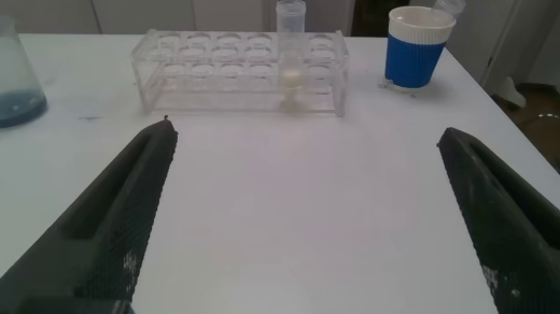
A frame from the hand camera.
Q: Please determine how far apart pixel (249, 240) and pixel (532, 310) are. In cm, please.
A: Roughly 22.2cm
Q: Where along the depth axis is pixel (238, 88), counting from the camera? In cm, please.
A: Roughly 41.7cm
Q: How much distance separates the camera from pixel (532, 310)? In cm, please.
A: Roughly 7.6cm
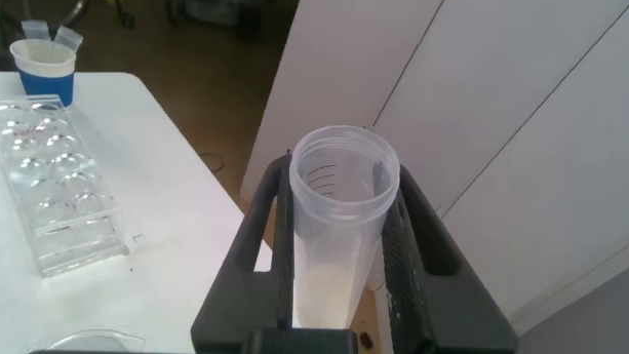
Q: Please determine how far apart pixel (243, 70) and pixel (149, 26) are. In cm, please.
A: Roughly 87.9cm
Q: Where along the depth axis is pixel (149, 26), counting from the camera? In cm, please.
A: Roughly 271.8cm
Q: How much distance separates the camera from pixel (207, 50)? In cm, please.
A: Roughly 273.6cm
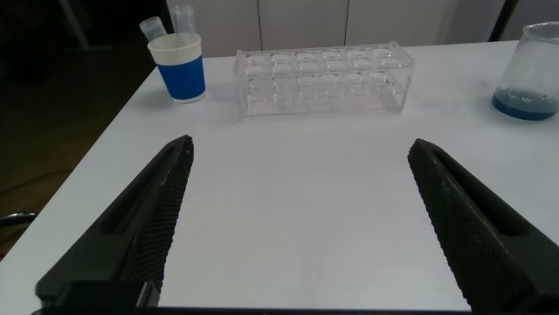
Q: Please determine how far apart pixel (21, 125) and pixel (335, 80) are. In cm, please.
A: Roughly 241.0cm
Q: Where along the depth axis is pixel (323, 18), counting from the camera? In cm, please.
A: Roughly 127.7cm
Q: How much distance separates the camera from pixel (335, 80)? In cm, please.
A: Roughly 38.5cm
